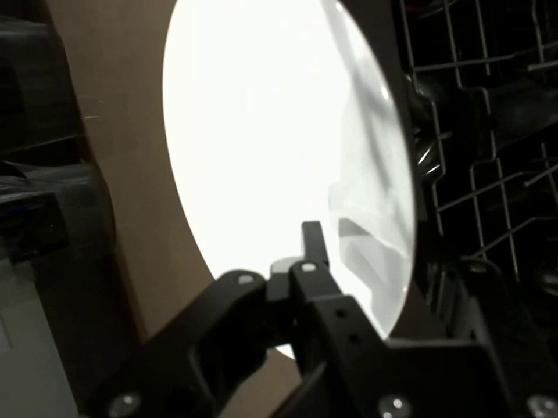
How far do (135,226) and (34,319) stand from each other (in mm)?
318

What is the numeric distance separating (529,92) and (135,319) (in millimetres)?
586

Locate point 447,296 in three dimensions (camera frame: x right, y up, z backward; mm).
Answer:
(54, -28, -134)

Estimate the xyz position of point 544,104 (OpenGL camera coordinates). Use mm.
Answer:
(231, 91, -364)

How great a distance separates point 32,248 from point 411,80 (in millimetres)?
489

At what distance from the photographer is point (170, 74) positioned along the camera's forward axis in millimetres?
239

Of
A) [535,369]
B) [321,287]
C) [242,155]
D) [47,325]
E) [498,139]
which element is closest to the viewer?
[535,369]

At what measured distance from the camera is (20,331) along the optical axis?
0.67 metres

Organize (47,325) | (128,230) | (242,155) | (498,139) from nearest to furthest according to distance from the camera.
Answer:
(242,155) < (498,139) < (128,230) < (47,325)

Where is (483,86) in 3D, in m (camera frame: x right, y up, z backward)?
(0.180, 0.108, -0.369)

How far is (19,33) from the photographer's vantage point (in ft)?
1.68

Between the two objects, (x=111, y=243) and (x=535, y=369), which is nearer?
(x=535, y=369)

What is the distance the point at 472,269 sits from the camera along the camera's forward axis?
0.13 meters

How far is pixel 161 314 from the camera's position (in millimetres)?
517

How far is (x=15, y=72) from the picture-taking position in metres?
0.53

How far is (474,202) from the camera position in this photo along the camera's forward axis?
0.38 m

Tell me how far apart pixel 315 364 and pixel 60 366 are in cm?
74.0

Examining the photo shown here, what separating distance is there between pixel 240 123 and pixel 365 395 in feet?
0.58

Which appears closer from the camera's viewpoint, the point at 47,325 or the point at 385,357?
the point at 385,357

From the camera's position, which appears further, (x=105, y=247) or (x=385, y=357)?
(x=105, y=247)

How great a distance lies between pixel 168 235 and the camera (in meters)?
0.41

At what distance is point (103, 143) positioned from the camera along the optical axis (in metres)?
0.51

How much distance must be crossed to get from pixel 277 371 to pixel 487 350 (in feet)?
0.73
